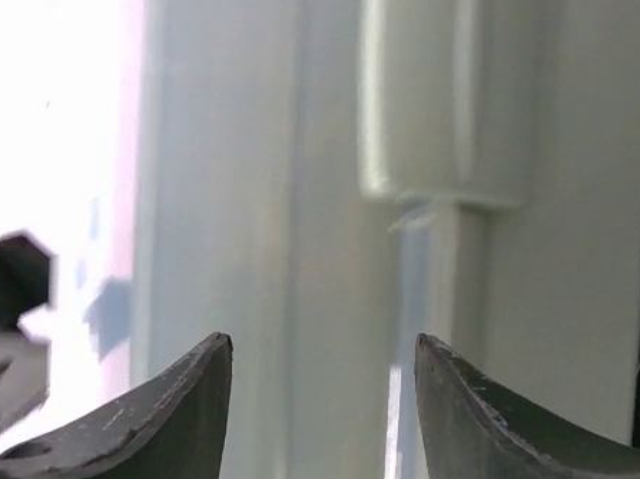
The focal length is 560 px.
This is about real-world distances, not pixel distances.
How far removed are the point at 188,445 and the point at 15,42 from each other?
0.703 meters

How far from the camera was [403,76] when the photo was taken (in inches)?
5.94

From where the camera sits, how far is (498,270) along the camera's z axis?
17.7cm

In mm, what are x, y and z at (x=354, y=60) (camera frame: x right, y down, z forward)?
(11, -55, 176)

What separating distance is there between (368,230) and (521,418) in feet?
0.343

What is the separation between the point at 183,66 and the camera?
164 mm

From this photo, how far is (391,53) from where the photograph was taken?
15.0cm

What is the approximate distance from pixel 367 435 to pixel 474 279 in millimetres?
67

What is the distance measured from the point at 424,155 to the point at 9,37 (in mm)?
670

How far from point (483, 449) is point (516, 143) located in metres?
0.112

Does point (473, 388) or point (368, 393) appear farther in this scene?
point (368, 393)

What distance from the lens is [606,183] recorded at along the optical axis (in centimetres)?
19.4

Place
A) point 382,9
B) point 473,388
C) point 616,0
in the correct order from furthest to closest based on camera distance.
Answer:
point 616,0, point 382,9, point 473,388

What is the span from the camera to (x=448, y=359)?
11.8 cm

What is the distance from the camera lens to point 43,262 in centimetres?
35.5

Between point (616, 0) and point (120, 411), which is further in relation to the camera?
point (616, 0)

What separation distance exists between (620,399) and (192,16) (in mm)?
195

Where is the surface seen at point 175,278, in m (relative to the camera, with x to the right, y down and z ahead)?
(-0.044, 0.012, 0.170)

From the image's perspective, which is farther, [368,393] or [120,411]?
[368,393]

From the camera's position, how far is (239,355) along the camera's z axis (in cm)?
17.8

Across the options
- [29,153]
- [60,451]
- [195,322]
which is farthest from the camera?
[29,153]

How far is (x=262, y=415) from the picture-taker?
0.182m

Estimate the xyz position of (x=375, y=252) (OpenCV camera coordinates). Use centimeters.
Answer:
(1.8, 0.4, 18.5)
